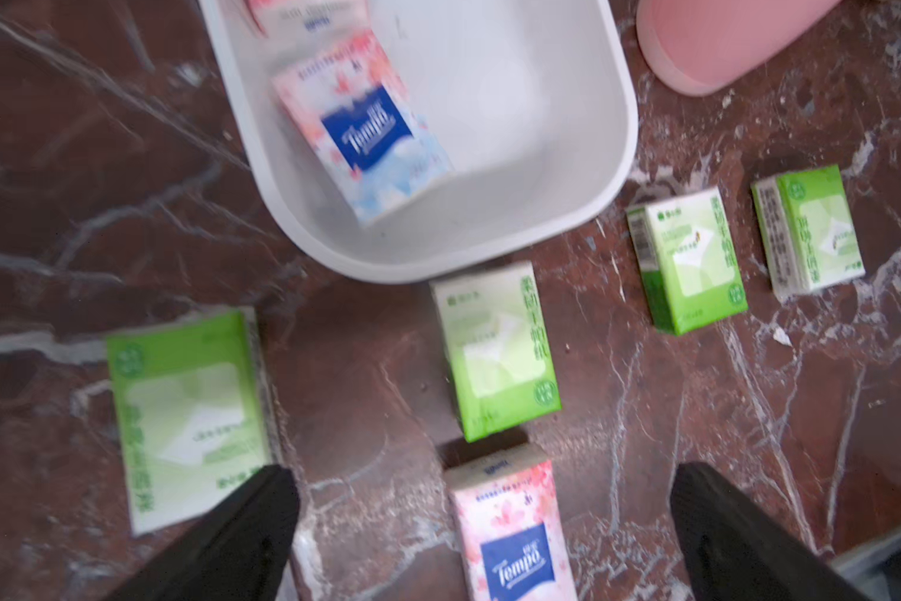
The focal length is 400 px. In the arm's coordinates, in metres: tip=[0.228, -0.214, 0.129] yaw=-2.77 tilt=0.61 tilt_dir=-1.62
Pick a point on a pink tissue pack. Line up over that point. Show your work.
Pink tissue pack: pixel (503, 488)
Spot straight below the gripper: (419, 377)
Error right in the picture ≈ 0.038 m
Error up in the picture ≈ -0.047 m
Picture right, in the arm's axes = (cos(yaw), sin(yaw)) = (cos(-2.77), sin(-2.77)) = (-0.932, -0.363)
Picture up, in the arm's axes = (-sin(yaw), cos(yaw)) = (0.363, -0.932)
Move = error right × picture right + error up × picture up = 0.038 × (-0.932, -0.363) + (-0.047) × (0.363, -0.932) = (-0.052, 0.030) m
Target = tip + move = (0.228, -0.214) + (-0.052, 0.030) = (0.176, -0.184) m
Length of the move = √((-0.052)² + 0.030²) = 0.060 m
Lined up before moving (within 0.02 m)? 0.060 ≥ 0.02, so no
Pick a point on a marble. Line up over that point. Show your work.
Marble: pixel (861, 400)
Spot straight below the gripper: (419, 377)
Error right in the picture ≈ 0.328 m
Error up in the picture ≈ -0.033 m
Picture right, in the arm's axes = (cos(yaw), sin(yaw)) = (cos(-2.77), sin(-2.77)) = (-0.932, -0.363)
Picture up, in the arm's axes = (-sin(yaw), cos(yaw)) = (0.363, -0.932)
Move = error right × picture right + error up × picture up = 0.328 × (-0.932, -0.363) + (-0.033) × (0.363, -0.932) = (-0.318, -0.088) m
Target = tip + move = (0.228, -0.214) + (-0.318, -0.088) = (-0.090, -0.302) m
Length of the move = √((-0.318)² + (-0.088)²) = 0.330 m
Lined up before moving (within 0.02 m)? 0.330 ≥ 0.02, so no
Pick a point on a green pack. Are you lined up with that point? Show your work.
Green pack: pixel (491, 316)
Spot straight below the gripper: (419, 377)
Error right in the picture ≈ 0.032 m
Error up in the picture ≈ 0.032 m
Picture right, in the arm's axes = (cos(yaw), sin(yaw)) = (cos(-2.77), sin(-2.77)) = (-0.932, -0.363)
Picture up, in the arm's axes = (-sin(yaw), cos(yaw)) = (0.363, -0.932)
Move = error right × picture right + error up × picture up = 0.032 × (-0.932, -0.363) + 0.032 × (0.363, -0.932) = (-0.018, -0.041) m
Target = tip + move = (0.228, -0.214) + (-0.018, -0.041) = (0.210, -0.255) m
Length of the move = √((-0.018)² + (-0.041)²) = 0.045 m
Lined up (within 0.02 m)? 0.045 ≥ 0.02, so no
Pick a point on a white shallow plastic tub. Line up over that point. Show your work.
White shallow plastic tub: pixel (491, 15)
Spot straight below the gripper: (419, 377)
Error right in the picture ≈ 0.041 m
Error up in the picture ≈ 0.196 m
Picture right, in the arm's axes = (cos(yaw), sin(yaw)) = (cos(-2.77), sin(-2.77)) = (-0.932, -0.363)
Picture up, in the arm's axes = (-sin(yaw), cos(yaw)) = (0.363, -0.932)
Move = error right × picture right + error up × picture up = 0.041 × (-0.932, -0.363) + 0.196 × (0.363, -0.932) = (0.033, -0.198) m
Target = tip + move = (0.228, -0.214) + (0.033, -0.198) = (0.261, -0.412) m
Length of the move = √(0.033² + (-0.198)²) = 0.201 m
Lined up before moving (within 0.02 m)? 0.201 ≥ 0.02, so no
